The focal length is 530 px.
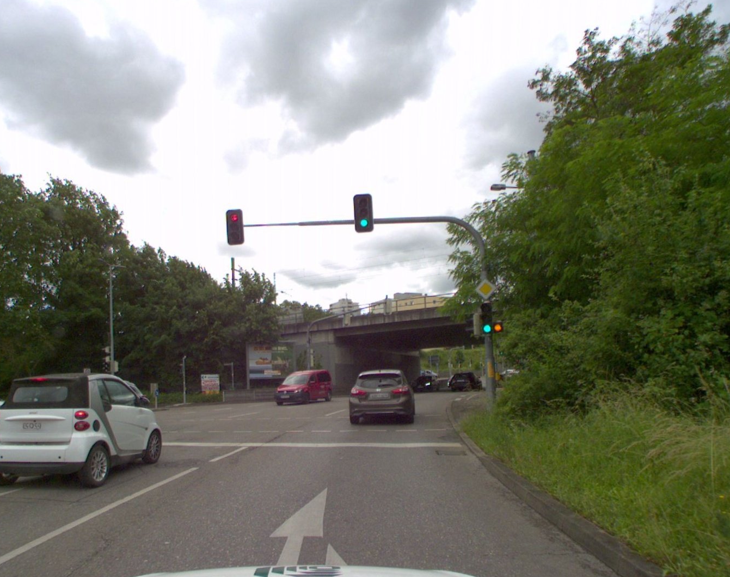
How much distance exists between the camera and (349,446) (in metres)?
10.1

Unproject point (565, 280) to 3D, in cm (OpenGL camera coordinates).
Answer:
(433, 10, -1267)

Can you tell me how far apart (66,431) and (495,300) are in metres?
12.1

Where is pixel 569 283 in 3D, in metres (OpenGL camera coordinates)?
(4.39, 0.03, -12.57)

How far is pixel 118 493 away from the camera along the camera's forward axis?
231 inches

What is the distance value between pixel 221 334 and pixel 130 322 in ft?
25.1

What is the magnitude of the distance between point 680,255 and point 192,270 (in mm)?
39856

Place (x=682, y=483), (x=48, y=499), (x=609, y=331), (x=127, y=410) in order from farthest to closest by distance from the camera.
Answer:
(x=609, y=331) → (x=127, y=410) → (x=48, y=499) → (x=682, y=483)

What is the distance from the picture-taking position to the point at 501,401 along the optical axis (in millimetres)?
10767

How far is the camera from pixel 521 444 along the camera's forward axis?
747 centimetres

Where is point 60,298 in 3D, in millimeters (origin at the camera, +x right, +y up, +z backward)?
(-26223, -651, -42488)

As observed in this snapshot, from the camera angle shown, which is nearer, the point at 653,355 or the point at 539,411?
the point at 653,355

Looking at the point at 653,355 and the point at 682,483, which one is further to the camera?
the point at 653,355

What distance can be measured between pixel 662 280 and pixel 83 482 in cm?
844

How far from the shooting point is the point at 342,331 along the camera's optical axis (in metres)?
44.6

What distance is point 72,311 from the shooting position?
3946 cm

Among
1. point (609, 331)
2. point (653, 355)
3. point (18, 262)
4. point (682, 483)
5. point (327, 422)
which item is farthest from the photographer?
point (18, 262)

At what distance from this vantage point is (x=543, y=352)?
10835 mm

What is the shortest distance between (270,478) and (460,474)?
2.64 m

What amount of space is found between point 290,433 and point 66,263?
34772mm

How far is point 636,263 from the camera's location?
8.81 meters

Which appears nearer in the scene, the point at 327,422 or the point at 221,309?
the point at 327,422

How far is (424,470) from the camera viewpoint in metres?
7.64
